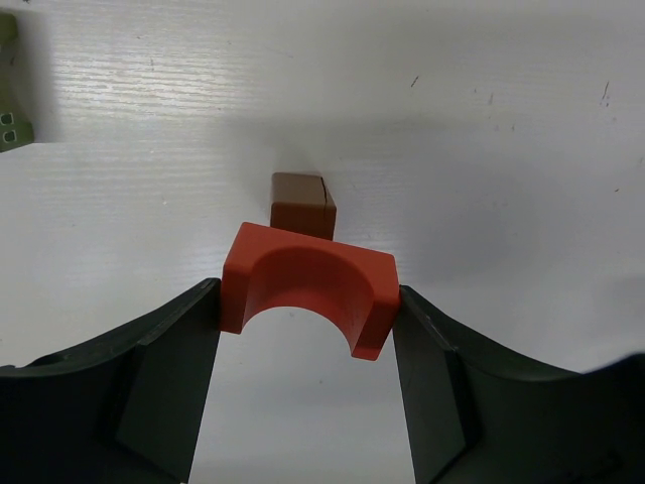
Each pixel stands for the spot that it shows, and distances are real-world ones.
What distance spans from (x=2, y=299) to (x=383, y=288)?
24.2cm

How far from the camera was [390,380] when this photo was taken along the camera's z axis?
29.8 centimetres

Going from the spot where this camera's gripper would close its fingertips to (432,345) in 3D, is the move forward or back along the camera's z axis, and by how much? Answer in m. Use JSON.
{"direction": "back", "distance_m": 0.058}

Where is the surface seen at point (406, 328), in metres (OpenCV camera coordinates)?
(0.026, 0.025, 0.121)

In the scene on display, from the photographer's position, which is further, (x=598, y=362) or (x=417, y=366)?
(x=598, y=362)

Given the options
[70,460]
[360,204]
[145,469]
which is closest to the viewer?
[70,460]

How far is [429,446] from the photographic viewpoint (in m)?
0.096

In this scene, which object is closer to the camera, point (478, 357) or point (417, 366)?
point (478, 357)

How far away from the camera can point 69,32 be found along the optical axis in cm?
19.0

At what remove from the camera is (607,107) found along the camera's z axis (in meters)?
0.233

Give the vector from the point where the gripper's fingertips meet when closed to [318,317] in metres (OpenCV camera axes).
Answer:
(0.004, 0.032, 0.119)

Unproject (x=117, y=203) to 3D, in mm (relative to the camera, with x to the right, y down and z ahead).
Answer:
(-117, -24, 224)

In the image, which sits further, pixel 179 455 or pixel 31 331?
pixel 31 331

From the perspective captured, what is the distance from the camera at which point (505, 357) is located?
0.079m

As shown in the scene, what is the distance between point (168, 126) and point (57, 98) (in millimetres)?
55

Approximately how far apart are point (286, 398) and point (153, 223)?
159 millimetres

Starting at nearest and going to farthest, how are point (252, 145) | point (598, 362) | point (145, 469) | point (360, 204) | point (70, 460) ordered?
point (70, 460) < point (145, 469) < point (252, 145) < point (360, 204) < point (598, 362)

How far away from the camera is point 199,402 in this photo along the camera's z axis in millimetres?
122

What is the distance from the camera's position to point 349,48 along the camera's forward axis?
20.6cm

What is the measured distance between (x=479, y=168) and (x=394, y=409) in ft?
0.635

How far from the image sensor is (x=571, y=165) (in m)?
0.245

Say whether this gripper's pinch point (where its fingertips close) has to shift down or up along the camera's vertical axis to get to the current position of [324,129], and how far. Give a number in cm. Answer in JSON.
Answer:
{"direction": "up", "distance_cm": 8.1}

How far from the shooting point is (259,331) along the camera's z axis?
268 mm

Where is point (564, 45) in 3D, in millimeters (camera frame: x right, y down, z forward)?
(134, -111, 217)

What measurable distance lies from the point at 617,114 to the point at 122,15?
11.01 inches

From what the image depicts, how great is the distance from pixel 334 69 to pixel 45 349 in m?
0.252

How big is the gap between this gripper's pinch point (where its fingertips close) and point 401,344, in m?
0.041
